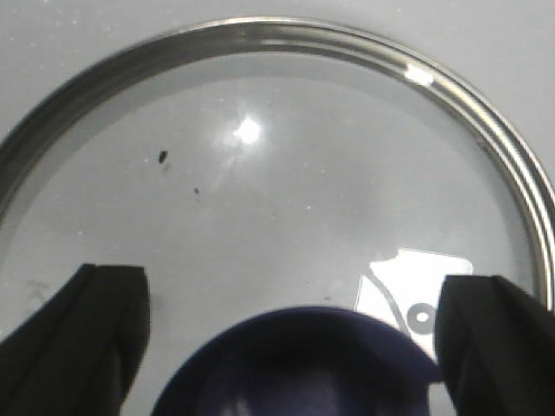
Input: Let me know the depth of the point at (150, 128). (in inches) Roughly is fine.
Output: It's roughly 5 in from the lens.
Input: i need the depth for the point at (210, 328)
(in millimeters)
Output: 151 mm or so.
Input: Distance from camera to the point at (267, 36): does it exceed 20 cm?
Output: nope
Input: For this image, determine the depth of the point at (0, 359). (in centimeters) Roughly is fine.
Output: Looks like 8 cm.
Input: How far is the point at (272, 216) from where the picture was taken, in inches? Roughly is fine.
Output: Its depth is about 6 in.
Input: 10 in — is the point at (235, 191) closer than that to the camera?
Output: yep
